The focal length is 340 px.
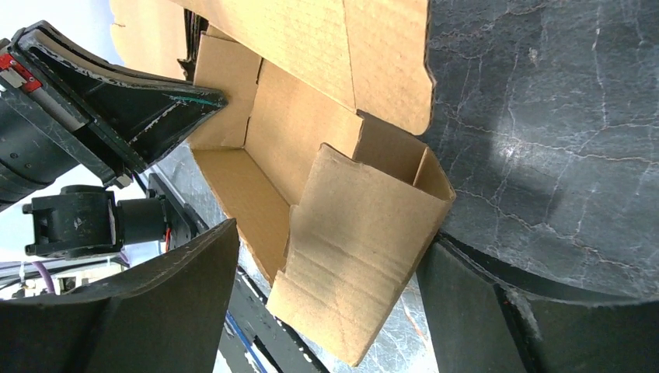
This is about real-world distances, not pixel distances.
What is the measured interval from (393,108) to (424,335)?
13.6 centimetres

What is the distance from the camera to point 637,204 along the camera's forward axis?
11.3 centimetres

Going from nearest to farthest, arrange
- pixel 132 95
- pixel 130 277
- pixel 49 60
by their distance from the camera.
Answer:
pixel 130 277 → pixel 49 60 → pixel 132 95

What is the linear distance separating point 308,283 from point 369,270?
2.9cm

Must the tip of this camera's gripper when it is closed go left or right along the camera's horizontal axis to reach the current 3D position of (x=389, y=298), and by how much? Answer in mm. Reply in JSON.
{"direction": "right", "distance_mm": 24}

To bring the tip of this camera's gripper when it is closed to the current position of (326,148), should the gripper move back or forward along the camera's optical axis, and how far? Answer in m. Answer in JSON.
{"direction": "back", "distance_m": 0.030}

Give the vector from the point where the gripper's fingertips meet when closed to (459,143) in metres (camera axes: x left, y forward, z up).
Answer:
(-0.064, 0.009, 0.038)

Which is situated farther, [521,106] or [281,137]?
[281,137]

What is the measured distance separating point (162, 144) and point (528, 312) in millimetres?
256

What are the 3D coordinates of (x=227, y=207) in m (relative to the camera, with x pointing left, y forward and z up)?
(0.068, 0.227, -0.014)

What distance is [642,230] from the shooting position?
0.368ft

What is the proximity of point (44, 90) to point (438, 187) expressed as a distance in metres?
0.218

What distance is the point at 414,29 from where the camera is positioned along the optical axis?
0.253 feet

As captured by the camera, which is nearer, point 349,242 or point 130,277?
point 130,277

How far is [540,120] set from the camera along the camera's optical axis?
0.132 metres

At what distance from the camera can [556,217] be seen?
130mm

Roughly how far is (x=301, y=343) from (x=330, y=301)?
0.505 ft

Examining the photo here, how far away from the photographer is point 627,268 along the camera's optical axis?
115 mm

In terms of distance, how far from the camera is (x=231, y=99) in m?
0.272

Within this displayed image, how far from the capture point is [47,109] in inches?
7.62

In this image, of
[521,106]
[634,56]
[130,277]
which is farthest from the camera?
[521,106]

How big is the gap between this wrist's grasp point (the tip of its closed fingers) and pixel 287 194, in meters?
0.103

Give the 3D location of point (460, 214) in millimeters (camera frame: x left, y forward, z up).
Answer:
(-63, 160, -13)

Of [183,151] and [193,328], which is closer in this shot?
[193,328]

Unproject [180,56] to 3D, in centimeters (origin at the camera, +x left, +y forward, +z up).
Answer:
(15.9, 36.0, 14.2)

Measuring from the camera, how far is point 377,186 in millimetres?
115

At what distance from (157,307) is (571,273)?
14.2 centimetres
